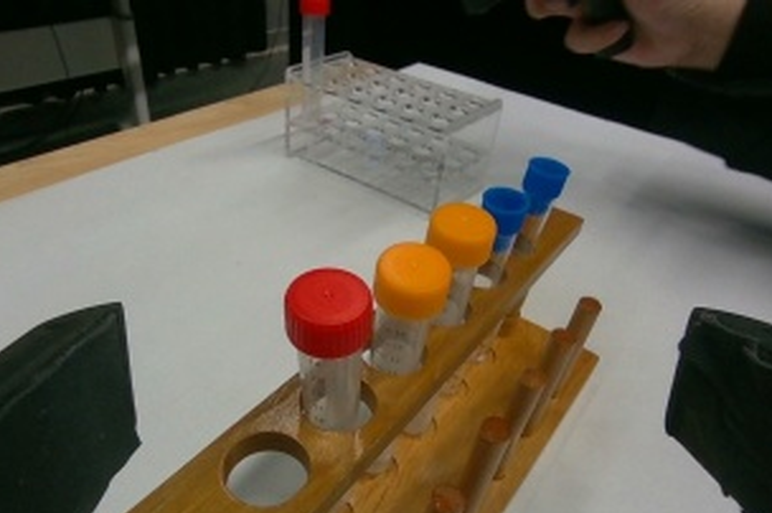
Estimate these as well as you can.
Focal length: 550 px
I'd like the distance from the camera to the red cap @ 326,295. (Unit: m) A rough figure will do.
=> 0.13
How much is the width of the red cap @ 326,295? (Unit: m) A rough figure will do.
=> 0.02
